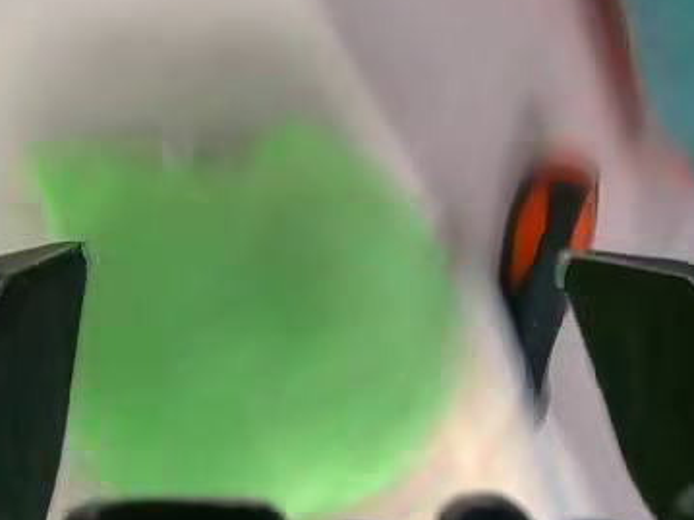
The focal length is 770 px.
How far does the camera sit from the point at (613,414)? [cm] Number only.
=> 9.8
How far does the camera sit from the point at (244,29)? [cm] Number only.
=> 18.0
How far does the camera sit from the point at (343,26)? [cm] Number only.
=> 20.4
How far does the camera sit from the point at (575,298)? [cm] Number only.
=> 10.7
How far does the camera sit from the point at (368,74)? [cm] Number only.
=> 21.2
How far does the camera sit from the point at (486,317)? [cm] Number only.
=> 21.9
